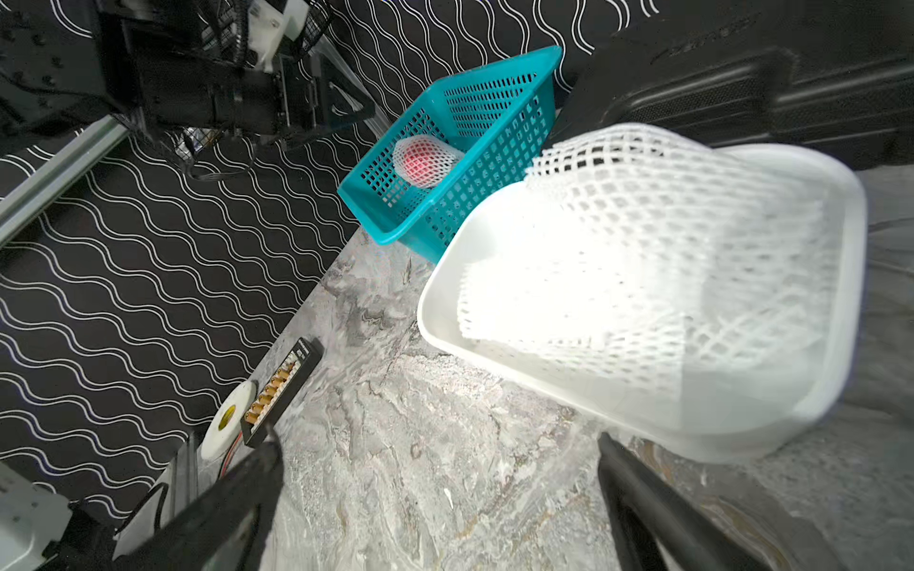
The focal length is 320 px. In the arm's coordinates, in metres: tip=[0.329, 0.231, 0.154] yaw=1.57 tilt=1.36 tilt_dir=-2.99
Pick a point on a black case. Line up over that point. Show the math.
Black case: at (795, 72)
Where the gripper would land: (597, 557)
Gap right in the image ~ 0.201 m
Gap up in the image ~ 0.177 m
Image right, in the arm's axes = (cos(yaw), sin(yaw)) = (cos(1.57), sin(1.57)) = (0.001, 1.000)
Image up, in the arm's axes = (-sin(yaw), cos(yaw)) = (-1.000, 0.001)
Move = gap right * image right + gap up * image up = 0.201 * (0.001, 1.000) + 0.177 * (-1.000, 0.001) = (-0.177, 0.201) m
Goal = tip + move = (0.329, 0.231) + (-0.177, 0.201) = (0.152, 0.432) m
Distance to move = sqrt((-0.177)**2 + 0.201**2) = 0.268 m
Lined up before the move (within 0.02 m)? 0.268 >= 0.02, so no
